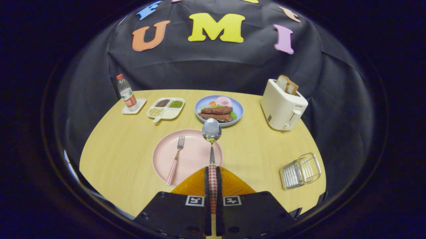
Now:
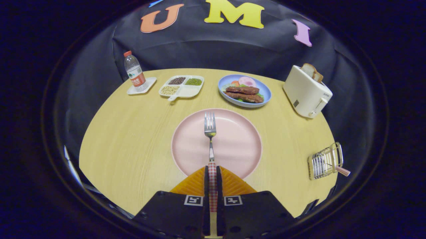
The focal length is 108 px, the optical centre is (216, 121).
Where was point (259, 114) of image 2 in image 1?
[230, 132]
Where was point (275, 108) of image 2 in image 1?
[248, 124]
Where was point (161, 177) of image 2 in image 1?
[146, 181]
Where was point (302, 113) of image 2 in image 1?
[275, 127]
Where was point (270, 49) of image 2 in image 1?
[249, 65]
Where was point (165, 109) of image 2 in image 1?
[151, 129]
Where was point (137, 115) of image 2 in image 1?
[129, 132]
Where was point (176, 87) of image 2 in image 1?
[161, 110]
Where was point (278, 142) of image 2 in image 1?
[245, 156]
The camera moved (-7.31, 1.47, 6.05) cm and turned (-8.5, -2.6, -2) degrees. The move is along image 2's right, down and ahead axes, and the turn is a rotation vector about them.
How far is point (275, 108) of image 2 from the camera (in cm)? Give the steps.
Same point in image 1: (248, 124)
Lens distortion: too large to triangulate
Depth by eye ~ 36.0 cm
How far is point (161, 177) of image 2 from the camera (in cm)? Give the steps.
Same point in image 1: (146, 181)
Lens distortion: too large to triangulate
Depth by eye ~ 18.0 cm
